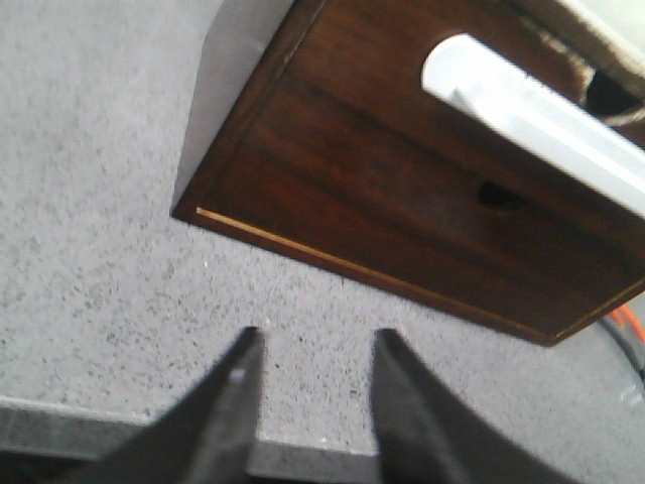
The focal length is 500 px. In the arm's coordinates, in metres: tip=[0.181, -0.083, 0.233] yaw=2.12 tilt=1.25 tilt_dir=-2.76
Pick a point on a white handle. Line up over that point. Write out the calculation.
White handle: at (471, 78)
Spot straight below the gripper: below the picture
Gap right in the picture ≈ 0.069 m
Gap up in the picture ≈ 0.169 m
Picture right, in the arm's axes = (cos(yaw), sin(yaw)) = (cos(2.12), sin(2.12)) = (-0.522, 0.853)
Picture up, in the arm's axes = (-sin(yaw), cos(yaw)) = (-0.853, -0.522)
Move = gap right × picture right + gap up × picture up = 0.069 × (-0.522, 0.853) + 0.169 × (-0.853, -0.522) = (-0.180, -0.029) m
Goal = tip + move = (0.181, -0.083) + (-0.180, -0.029) = (0.001, -0.112) m
Length of the move = √((-0.180)² + (-0.029)²) = 0.182 m
Already lined up (within 0.02 m)? 0.182 ≥ 0.02, so no
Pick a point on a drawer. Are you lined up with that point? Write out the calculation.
Drawer: at (337, 166)
Spot straight below the gripper: below the picture
Gap right in the picture ≈ 0.038 m
Gap up in the picture ≈ 0.170 m
Picture right, in the arm's axes = (cos(yaw), sin(yaw)) = (cos(2.12), sin(2.12)) = (-0.522, 0.853)
Picture up, in the arm's axes = (-sin(yaw), cos(yaw)) = (-0.853, -0.522)
Move = gap right × picture right + gap up × picture up = 0.038 × (-0.522, 0.853) + 0.170 × (-0.853, -0.522) = (-0.165, -0.056) m
Goal = tip + move = (0.181, -0.083) + (-0.165, -0.056) = (0.016, -0.139) m
Length of the move = √((-0.165)² + (-0.056)²) = 0.174 m
Lined up (within 0.02 m)? 0.174 ≥ 0.02, so no
